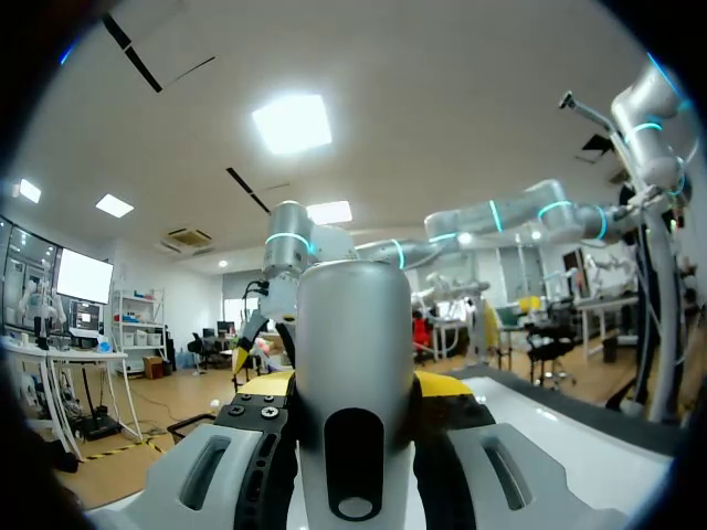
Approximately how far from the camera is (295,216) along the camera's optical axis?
50.4 centimetres

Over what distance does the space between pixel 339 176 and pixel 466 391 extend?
2.805m

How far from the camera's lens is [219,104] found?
126.2 centimetres

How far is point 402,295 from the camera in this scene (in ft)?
0.313

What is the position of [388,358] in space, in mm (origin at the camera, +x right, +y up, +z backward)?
(11, -32, -83)

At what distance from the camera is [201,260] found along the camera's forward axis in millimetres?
4332

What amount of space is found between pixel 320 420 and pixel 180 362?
5.591 metres

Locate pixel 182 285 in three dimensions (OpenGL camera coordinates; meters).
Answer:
(-4.008, -0.284, -4.227)

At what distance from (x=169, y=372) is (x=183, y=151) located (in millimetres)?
3842

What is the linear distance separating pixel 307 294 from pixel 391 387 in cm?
4.9

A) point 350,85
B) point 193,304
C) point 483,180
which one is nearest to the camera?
point 350,85

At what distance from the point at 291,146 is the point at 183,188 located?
1.526 metres

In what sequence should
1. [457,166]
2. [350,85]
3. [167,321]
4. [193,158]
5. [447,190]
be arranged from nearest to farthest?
[350,85] < [193,158] < [457,166] < [447,190] < [167,321]

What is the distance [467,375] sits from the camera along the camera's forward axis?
0.656 meters

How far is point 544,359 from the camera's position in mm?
1622

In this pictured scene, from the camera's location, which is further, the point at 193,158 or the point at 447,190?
the point at 447,190

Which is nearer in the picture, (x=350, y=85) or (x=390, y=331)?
(x=390, y=331)

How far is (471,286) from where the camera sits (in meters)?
1.909

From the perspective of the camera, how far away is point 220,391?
2708mm

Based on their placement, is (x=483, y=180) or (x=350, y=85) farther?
(x=483, y=180)

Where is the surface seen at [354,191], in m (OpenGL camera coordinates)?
(-0.064, 1.076, -2.962)

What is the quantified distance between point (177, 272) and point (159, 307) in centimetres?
96.0

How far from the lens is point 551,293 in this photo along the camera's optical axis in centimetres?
372.6
